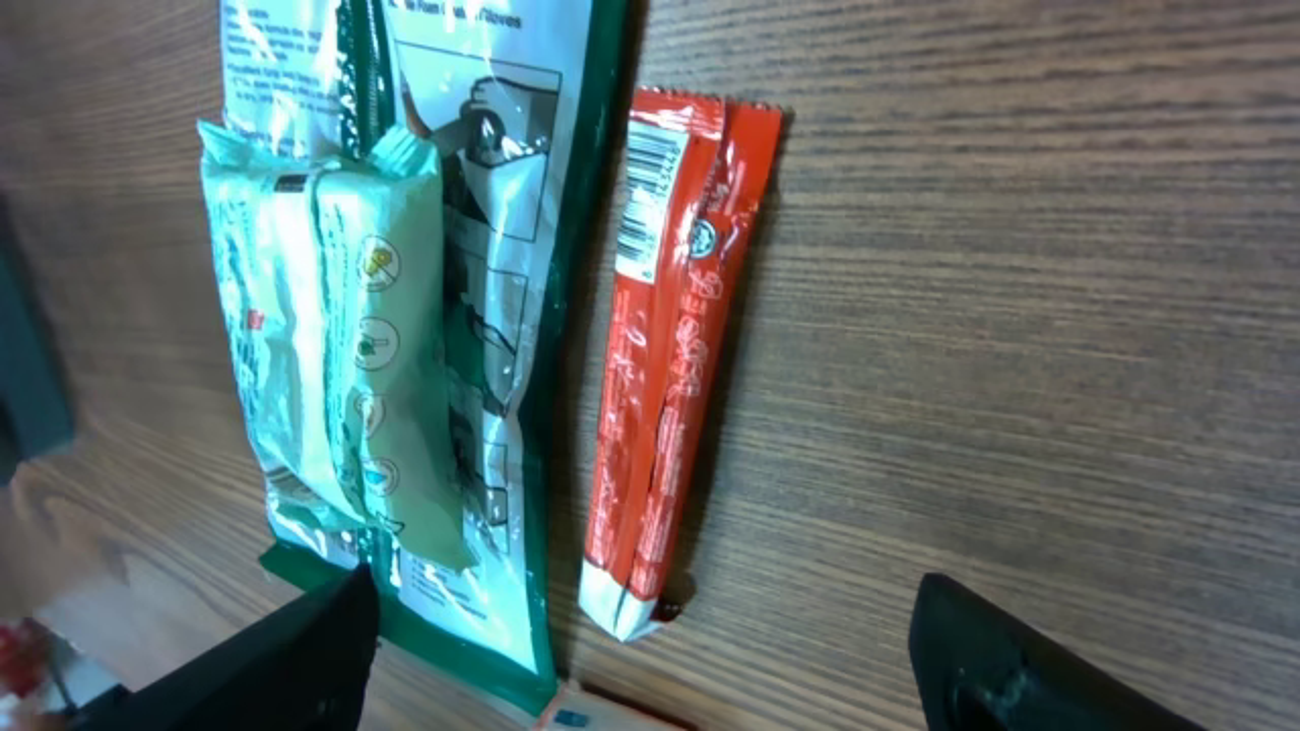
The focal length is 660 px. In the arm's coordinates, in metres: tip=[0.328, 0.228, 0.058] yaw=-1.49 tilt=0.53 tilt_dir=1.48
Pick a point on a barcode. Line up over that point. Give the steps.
Barcode: at (651, 193)
Going straight down, the gripper lands at: (795, 429)
Error right in the image ≈ -0.032 m
Error up in the image ≈ 0.052 m
Image right, in the arm's axes = (cos(yaw), sin(yaw)) = (cos(-1.49), sin(-1.49)) = (0.081, -0.997)
Image up, in the arm's axes = (-sin(yaw), cos(yaw)) = (0.997, 0.081)
Move = error right × image right + error up × image up = -0.032 × (0.081, -0.997) + 0.052 × (0.997, 0.081) = (0.049, 0.036) m
Goal = tip + move = (0.328, 0.228) + (0.049, 0.036) = (0.377, 0.264) m
Distance to move = √(0.049² + 0.036²) = 0.061 m
Lined up before the move (within 0.02 m)? 0.061 ≥ 0.02, so no
